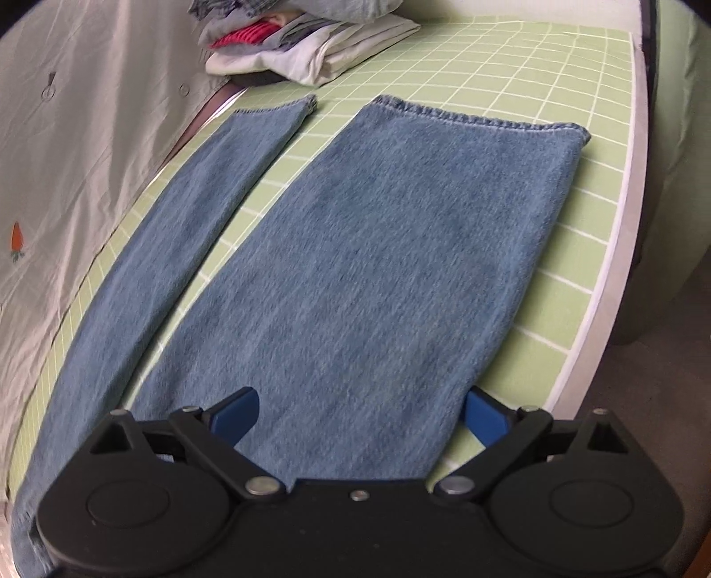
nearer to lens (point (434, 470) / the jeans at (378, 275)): point (434, 470)
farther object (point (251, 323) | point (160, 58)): point (160, 58)
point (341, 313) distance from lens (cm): 20
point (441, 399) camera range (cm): 15
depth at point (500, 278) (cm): 17
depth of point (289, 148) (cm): 33
